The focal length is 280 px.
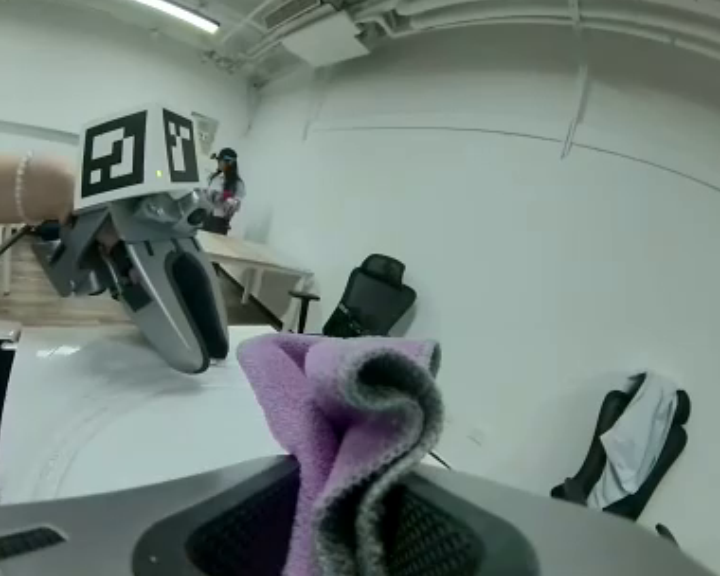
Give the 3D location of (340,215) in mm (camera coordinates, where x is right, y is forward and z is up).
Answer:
(-173, 2525, 651)

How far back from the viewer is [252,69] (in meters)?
3.605

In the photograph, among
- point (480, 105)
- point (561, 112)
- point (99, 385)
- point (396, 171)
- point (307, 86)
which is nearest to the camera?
point (99, 385)

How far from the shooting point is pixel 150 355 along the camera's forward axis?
0.198 m

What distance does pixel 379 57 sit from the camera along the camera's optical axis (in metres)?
2.469

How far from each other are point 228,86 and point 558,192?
458.9cm

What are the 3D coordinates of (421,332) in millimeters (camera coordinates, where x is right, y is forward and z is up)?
(417, 1895, -296)

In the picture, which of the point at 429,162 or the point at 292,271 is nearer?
the point at 429,162

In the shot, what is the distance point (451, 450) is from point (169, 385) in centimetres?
189.4

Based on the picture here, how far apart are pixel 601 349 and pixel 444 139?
5.468 ft

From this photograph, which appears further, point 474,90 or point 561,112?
point 474,90

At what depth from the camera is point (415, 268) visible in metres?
1.983

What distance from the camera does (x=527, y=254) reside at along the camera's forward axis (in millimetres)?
1508

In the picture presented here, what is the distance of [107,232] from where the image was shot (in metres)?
0.155

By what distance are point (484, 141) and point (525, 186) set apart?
446 mm

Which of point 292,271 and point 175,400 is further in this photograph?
point 292,271

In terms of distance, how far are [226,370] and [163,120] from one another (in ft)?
0.652

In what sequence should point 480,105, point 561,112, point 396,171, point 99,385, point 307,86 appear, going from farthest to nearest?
1. point 307,86
2. point 396,171
3. point 480,105
4. point 561,112
5. point 99,385

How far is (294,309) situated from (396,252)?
4.131 ft

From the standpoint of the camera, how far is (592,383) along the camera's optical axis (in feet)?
3.892

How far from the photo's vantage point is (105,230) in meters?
0.154

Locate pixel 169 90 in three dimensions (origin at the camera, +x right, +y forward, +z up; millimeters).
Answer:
(-2588, 3154, 2841)

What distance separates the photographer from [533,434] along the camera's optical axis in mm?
1331
